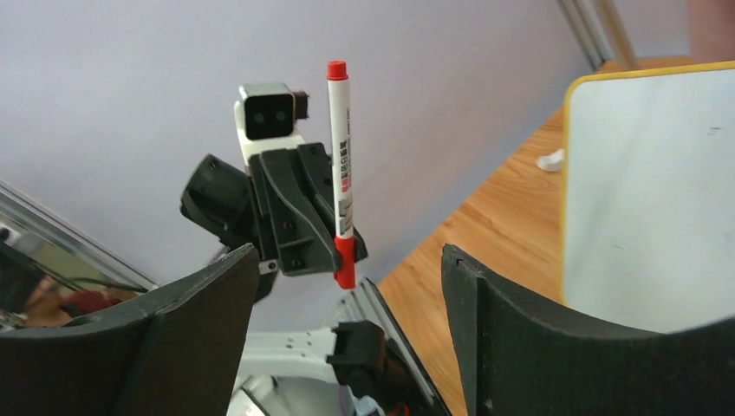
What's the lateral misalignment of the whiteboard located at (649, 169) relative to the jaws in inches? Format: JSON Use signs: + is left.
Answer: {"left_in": -10.4}
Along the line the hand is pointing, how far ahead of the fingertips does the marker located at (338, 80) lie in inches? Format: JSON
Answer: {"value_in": 2.9}
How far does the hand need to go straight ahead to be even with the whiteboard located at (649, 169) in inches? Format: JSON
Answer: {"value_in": 6.3}
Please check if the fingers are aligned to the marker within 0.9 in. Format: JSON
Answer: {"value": false}
